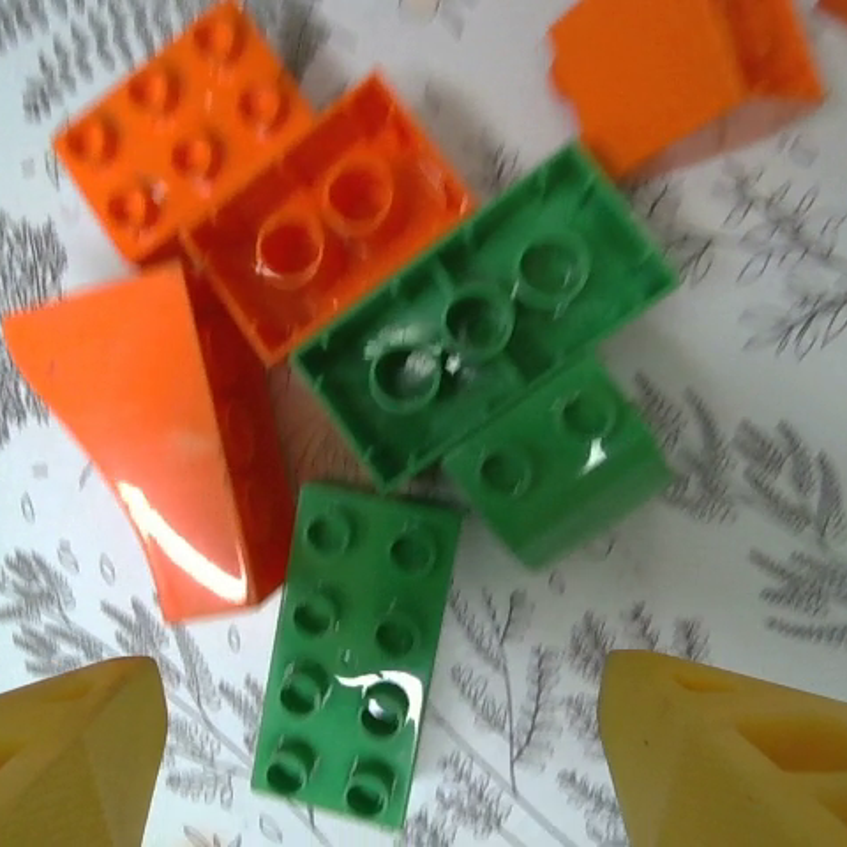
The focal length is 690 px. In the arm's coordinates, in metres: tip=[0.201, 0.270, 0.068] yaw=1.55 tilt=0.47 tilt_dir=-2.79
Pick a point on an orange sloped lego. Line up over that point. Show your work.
Orange sloped lego: at (140, 362)
Spot straight below the gripper: (415, 614)
Error right in the picture ~ -0.047 m
Error up in the picture ~ 0.047 m
Picture right, in the arm's axes = (cos(yaw), sin(yaw)) = (cos(1.55), sin(1.55)) = (0.021, 1.000)
Picture up, in the arm's axes = (-sin(yaw), cos(yaw)) = (-1.000, 0.021)
Move = error right * picture right + error up * picture up = -0.047 * (0.021, 1.000) + 0.047 * (-1.000, 0.021) = (-0.048, -0.046) m
New position = tip + move = (0.201, 0.270) + (-0.048, -0.046) = (0.153, 0.224) m
Distance to move = sqrt((-0.048)**2 + (-0.046)**2) = 0.066 m
Lined up already (within 0.02 m)? 0.066 >= 0.02, so no
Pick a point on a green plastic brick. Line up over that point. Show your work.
Green plastic brick: at (371, 556)
Spot straight below the gripper: (415, 614)
Error right in the picture ~ -0.007 m
Error up in the picture ~ 0.010 m
Picture right, in the arm's axes = (cos(yaw), sin(yaw)) = (cos(1.55), sin(1.55)) = (0.021, 1.000)
Picture up, in the arm's axes = (-sin(yaw), cos(yaw)) = (-1.000, 0.021)
Move = error right * picture right + error up * picture up = -0.007 * (0.021, 1.000) + 0.010 * (-1.000, 0.021) = (-0.010, -0.007) m
New position = tip + move = (0.201, 0.270) + (-0.010, -0.007) = (0.191, 0.263) m
Distance to move = sqrt((-0.010)**2 + (-0.007)**2) = 0.012 m
Lined up already (within 0.02 m)? 0.012 < 0.02, so yes
